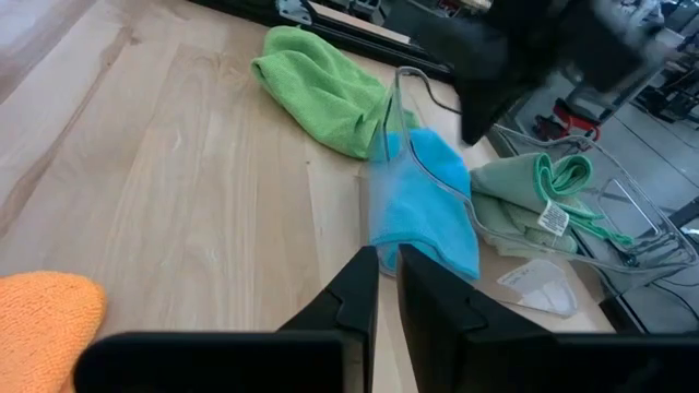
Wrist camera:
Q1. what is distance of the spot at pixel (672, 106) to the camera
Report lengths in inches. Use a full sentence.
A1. The spot at pixel (672, 106) is at a depth of 173.3 in.

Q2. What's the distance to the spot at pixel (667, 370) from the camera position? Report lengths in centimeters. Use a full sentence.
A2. Along the camera's viewing axis, the spot at pixel (667, 370) is 3.5 cm out.

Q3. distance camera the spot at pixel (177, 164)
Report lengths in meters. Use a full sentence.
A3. The range from the camera to the spot at pixel (177, 164) is 0.284 m.

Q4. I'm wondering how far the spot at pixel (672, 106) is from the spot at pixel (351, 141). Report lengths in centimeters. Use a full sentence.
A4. The direct distance between the spot at pixel (351, 141) and the spot at pixel (672, 106) works out to 581.1 cm.

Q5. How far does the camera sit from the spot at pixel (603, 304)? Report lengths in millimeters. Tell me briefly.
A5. The depth of the spot at pixel (603, 304) is 364 mm.

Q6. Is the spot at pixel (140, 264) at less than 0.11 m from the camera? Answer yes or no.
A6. no

